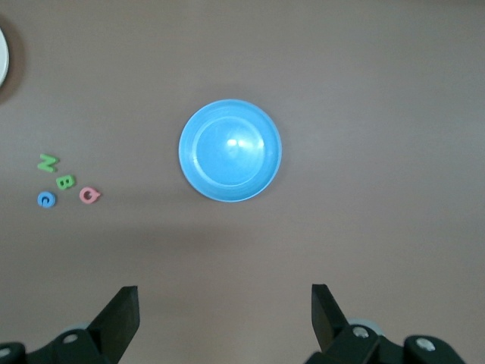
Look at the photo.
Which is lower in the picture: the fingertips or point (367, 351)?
point (367, 351)
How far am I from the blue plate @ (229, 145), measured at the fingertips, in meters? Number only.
0.443
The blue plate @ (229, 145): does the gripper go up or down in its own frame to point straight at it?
up
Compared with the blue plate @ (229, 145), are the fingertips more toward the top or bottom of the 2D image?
bottom
